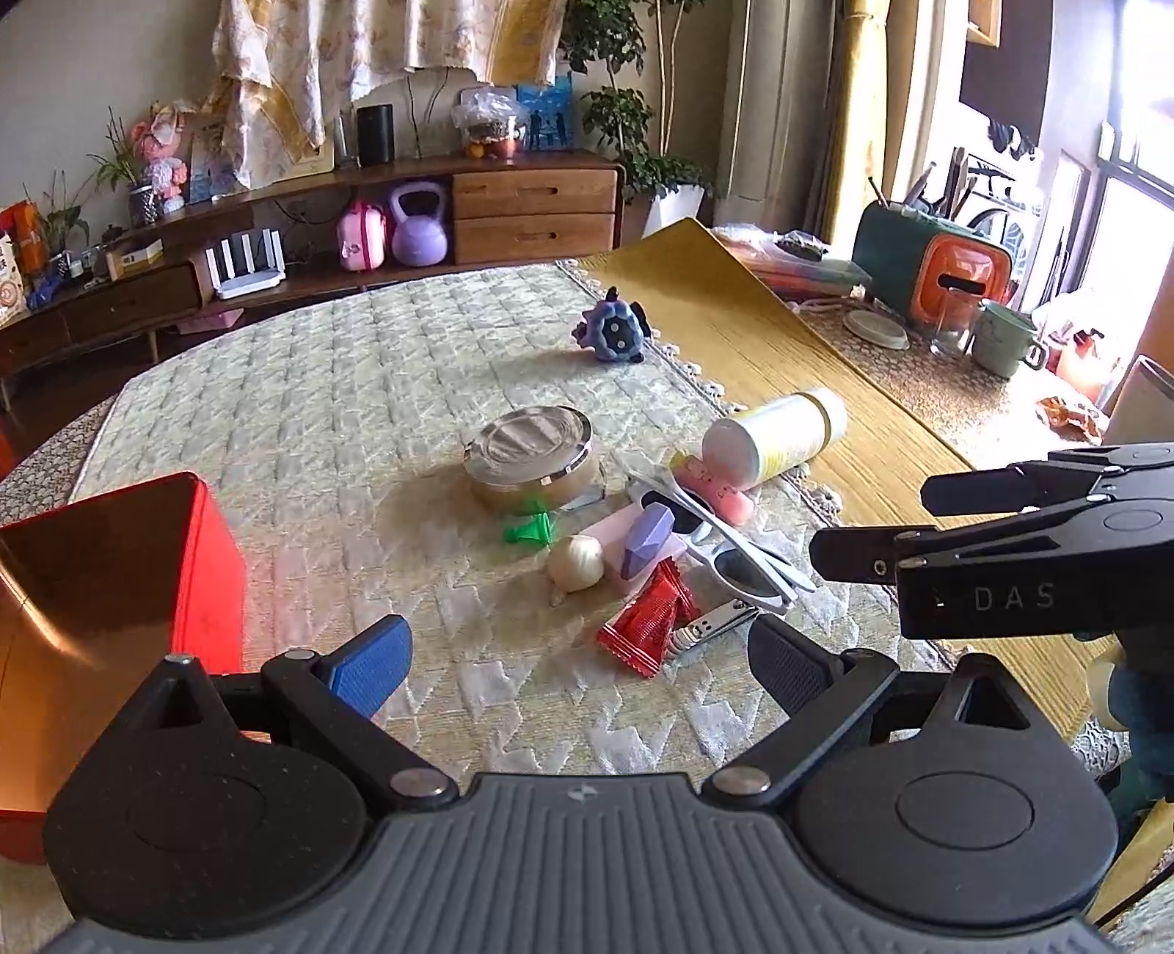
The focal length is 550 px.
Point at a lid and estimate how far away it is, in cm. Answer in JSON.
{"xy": [540, 442], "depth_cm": 30.7}
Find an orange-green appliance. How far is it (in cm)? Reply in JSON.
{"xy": [915, 256], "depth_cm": 51.7}
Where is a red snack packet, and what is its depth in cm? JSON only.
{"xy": [633, 637], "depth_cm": 23.3}
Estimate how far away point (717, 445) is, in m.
0.317
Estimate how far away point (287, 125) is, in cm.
125.8
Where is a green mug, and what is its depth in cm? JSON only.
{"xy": [1004, 336], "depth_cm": 48.9}
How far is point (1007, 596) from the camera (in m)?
0.081
